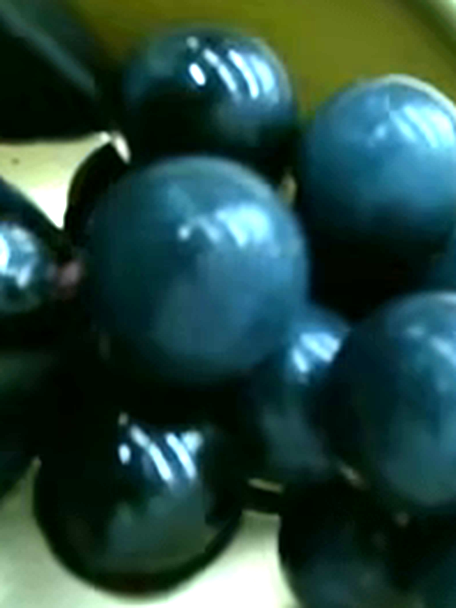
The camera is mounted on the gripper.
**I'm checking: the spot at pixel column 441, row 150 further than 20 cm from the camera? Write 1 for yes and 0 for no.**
0

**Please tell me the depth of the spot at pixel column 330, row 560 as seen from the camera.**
9.2 cm

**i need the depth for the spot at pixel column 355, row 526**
9.2 cm

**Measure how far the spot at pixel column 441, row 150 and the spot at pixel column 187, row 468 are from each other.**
4.0 cm

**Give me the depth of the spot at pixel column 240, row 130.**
9.6 cm

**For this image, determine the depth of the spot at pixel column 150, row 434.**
8.6 cm

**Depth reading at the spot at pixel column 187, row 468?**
8.6 cm

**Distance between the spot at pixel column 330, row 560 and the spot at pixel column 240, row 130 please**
4.6 cm

